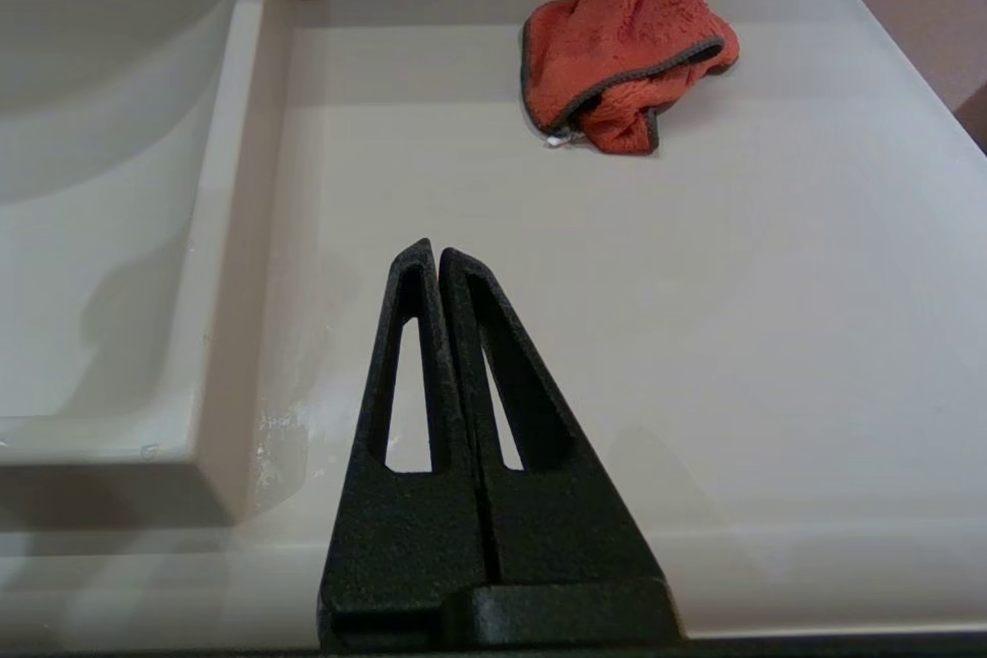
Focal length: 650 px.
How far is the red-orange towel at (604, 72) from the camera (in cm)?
34.4
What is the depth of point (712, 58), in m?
0.34
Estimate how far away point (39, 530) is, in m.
0.23
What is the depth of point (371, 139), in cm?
34.9
